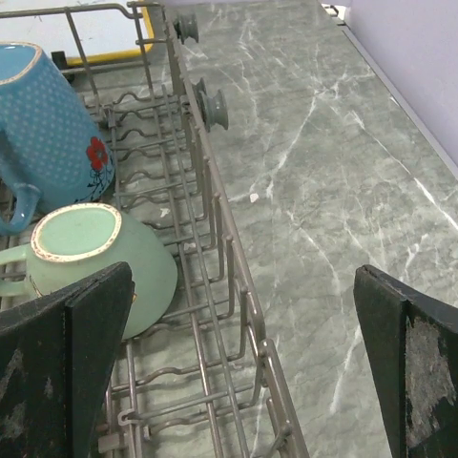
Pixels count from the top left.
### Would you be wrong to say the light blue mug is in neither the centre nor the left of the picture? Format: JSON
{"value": "yes"}

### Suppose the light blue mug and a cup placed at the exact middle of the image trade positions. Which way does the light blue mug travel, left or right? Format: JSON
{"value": "right"}

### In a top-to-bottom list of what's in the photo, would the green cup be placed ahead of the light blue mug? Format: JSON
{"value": "no"}

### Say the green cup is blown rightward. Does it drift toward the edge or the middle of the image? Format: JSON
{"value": "the middle"}

